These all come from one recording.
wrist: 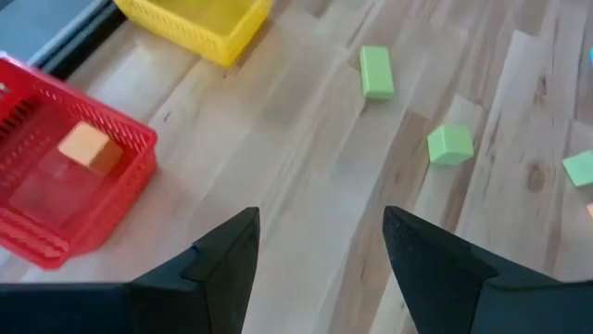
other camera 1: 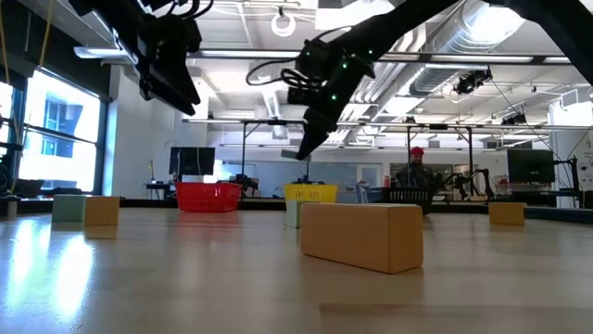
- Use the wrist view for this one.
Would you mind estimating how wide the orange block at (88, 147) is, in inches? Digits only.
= 1.2
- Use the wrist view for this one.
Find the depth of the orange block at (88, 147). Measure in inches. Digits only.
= 9.5
